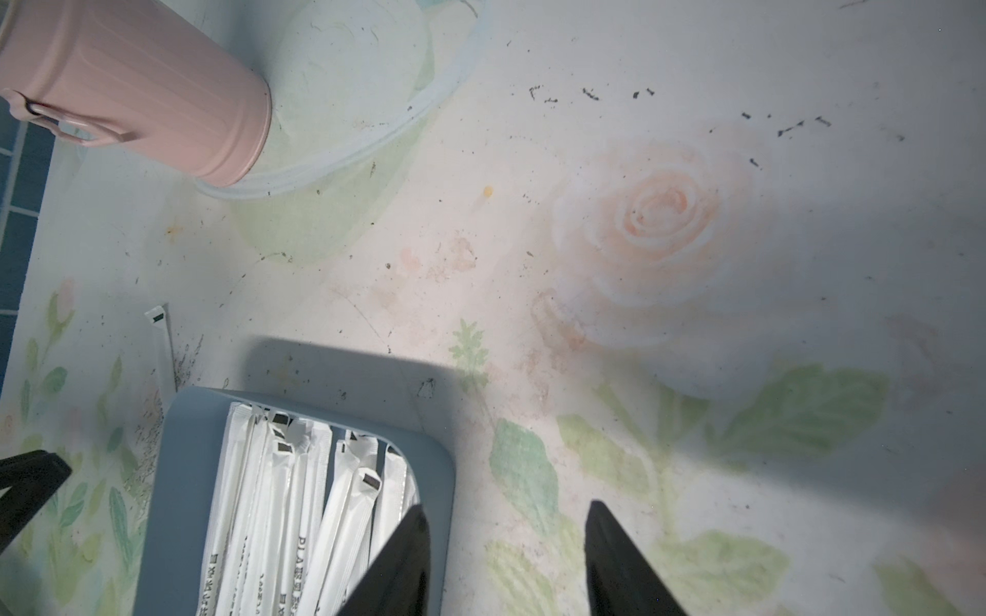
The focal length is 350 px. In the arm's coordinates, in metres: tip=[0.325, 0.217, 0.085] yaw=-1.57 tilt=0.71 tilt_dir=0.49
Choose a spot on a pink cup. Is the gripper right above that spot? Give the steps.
Pink cup: at (111, 67)
Where the gripper would land: (559, 456)
Error right in the image ≈ -0.229 m
Error up in the image ≈ 0.193 m
Image right, in the arm's axes = (cos(yaw), sin(yaw)) = (cos(-1.57), sin(-1.57)) = (0.001, -1.000)
Image up, in the arm's axes = (-sin(yaw), cos(yaw)) = (1.000, 0.001)
Move = error right × image right + error up × image up = -0.229 × (0.001, -1.000) + 0.193 × (1.000, 0.001) = (0.193, 0.229) m
New position = tip + move = (0.325, 0.217) + (0.193, 0.229) = (0.518, 0.446) m
Length of the move = √(0.193² + 0.229²) = 0.299 m
Lined up (within 0.02 m)? 0.299 ≥ 0.02, so no
